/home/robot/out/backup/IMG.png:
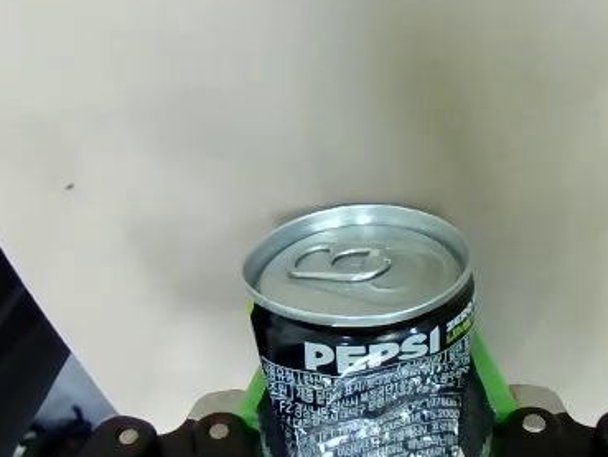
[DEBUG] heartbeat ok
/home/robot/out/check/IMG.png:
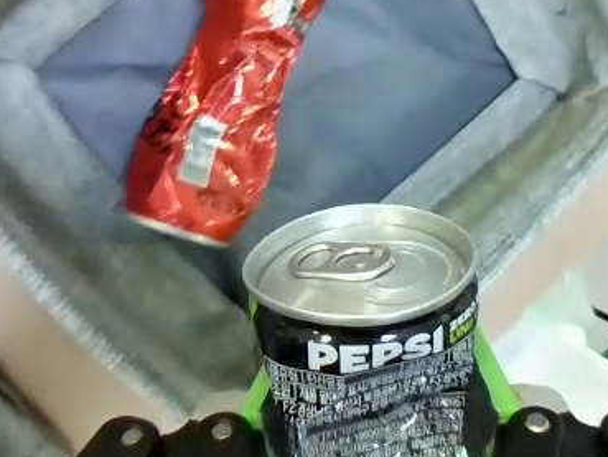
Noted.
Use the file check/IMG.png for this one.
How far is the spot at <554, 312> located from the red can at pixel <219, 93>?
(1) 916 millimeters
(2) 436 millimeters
2
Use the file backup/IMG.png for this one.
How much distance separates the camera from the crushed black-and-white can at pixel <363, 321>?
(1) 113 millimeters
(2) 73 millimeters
1
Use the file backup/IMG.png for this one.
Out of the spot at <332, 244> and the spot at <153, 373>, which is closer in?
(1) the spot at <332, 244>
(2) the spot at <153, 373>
1
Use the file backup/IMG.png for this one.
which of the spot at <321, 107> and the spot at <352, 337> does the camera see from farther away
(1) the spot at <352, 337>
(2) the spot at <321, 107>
2
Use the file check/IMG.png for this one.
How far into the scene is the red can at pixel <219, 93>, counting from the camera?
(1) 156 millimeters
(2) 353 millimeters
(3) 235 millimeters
3
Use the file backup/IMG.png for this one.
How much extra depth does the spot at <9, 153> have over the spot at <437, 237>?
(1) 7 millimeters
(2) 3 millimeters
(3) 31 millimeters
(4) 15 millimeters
3
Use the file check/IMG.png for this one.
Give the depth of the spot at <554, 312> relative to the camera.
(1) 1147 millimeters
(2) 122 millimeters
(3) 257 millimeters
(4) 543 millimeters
4
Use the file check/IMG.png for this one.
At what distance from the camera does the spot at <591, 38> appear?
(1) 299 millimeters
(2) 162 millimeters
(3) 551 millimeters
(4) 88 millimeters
1
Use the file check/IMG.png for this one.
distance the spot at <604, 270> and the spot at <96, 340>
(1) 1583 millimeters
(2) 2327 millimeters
1
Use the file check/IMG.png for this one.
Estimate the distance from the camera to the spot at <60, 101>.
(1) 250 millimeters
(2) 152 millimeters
1
